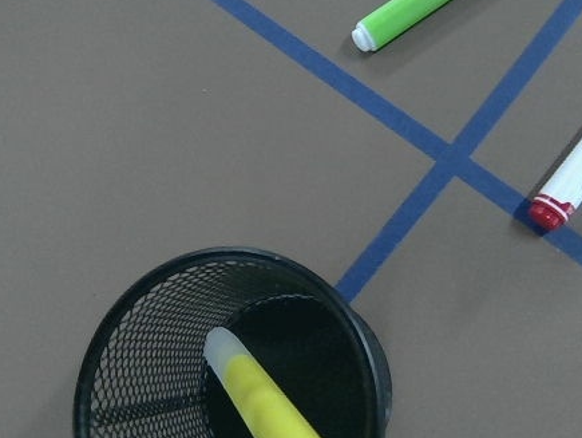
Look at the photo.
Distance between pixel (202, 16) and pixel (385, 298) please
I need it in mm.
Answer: 170 mm
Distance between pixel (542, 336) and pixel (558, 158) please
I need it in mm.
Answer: 76 mm
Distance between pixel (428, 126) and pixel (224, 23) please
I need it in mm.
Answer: 118 mm
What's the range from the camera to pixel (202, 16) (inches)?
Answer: 12.5 in
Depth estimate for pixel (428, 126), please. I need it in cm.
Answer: 27.9 cm
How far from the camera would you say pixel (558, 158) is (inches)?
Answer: 10.4 in
